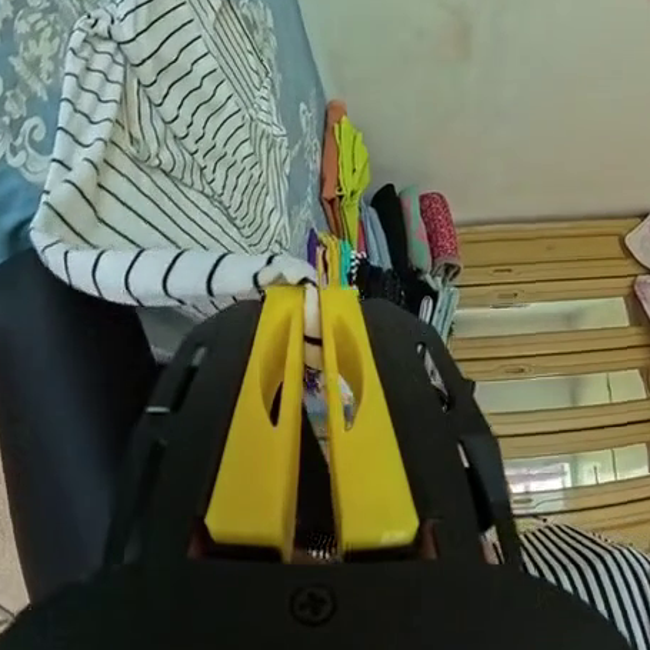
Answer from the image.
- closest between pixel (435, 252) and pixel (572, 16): Pixel (572, 16)
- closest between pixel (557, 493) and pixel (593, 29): Pixel (593, 29)
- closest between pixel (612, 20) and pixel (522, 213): Pixel (612, 20)
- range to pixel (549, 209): 8.2 feet
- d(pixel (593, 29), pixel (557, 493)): 8.0 feet
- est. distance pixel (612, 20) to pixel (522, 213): 5.1 feet
